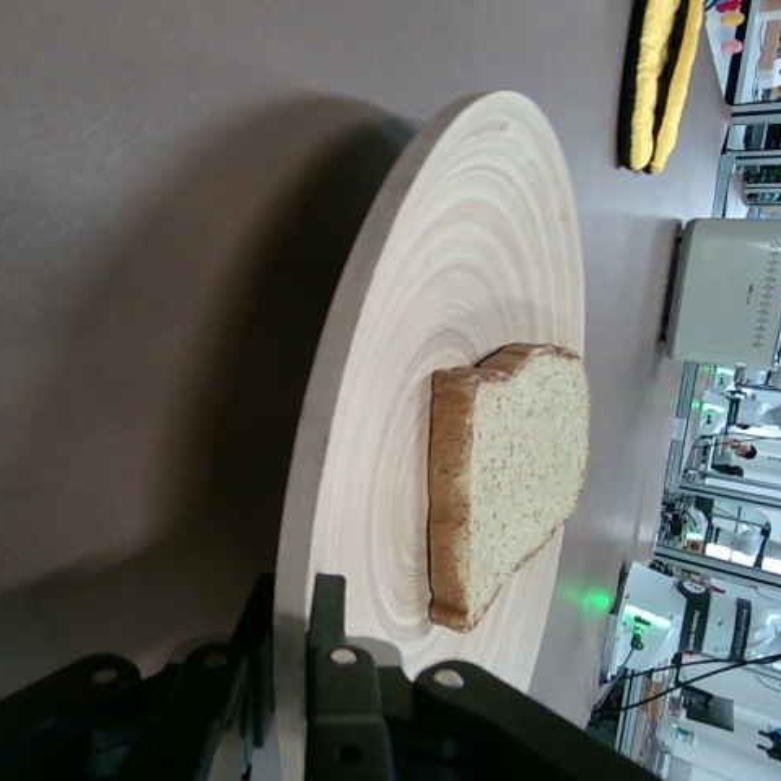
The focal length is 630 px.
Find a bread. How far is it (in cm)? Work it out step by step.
Pixel: (513, 414)
Edge pixels: (508, 347), (508, 576)
Apparent size = 576 - 347 = 229 px
Actual size ≈ 11.1 cm
Distance = focal length * actual size / apparent size = 630 * 11.1 / 229 = 30.5 cm
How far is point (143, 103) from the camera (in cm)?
14.2
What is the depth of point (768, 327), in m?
1.021
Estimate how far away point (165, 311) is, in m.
0.157
